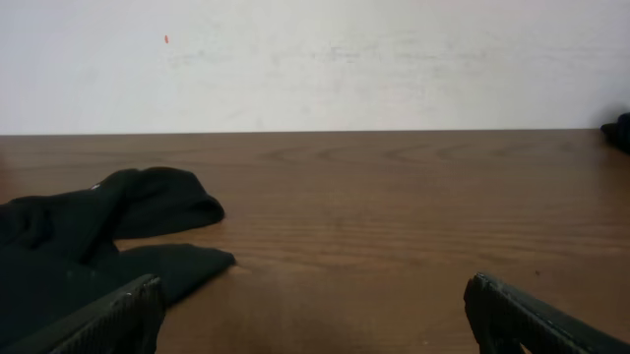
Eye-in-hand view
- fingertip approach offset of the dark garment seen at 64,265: 12.1 centimeters.
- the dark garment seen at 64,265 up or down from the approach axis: Down.
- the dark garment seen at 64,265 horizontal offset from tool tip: Left: 19.8 centimeters.
